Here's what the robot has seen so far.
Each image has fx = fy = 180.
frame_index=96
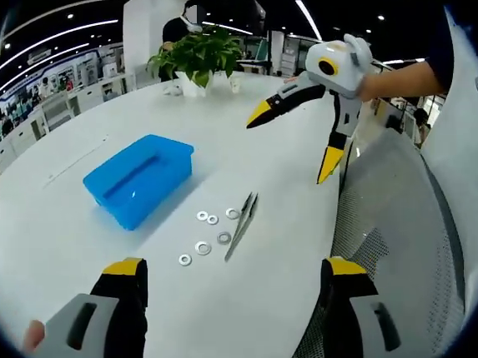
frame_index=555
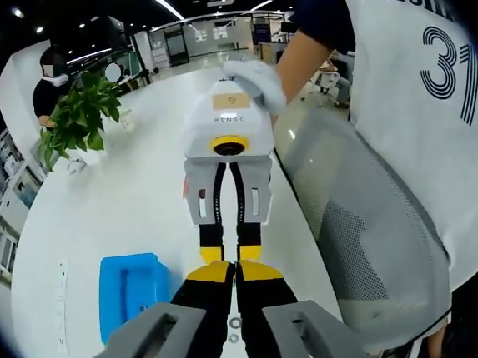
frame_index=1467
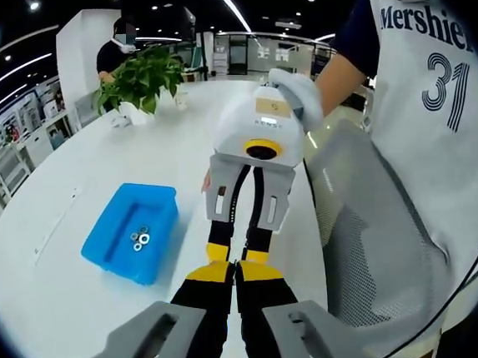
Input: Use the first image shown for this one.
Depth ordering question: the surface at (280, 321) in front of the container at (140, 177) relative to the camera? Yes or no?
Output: yes
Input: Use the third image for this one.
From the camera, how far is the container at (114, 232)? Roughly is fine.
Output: about 249mm
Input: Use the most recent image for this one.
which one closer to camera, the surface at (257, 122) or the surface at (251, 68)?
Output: the surface at (257, 122)
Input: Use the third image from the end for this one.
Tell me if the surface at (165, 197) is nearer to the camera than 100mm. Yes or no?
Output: no
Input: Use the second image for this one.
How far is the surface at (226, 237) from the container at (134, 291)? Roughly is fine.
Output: about 203mm
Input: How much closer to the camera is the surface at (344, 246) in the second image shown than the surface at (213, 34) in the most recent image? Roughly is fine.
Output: 4682mm
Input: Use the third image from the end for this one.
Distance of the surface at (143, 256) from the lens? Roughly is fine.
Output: about 180mm
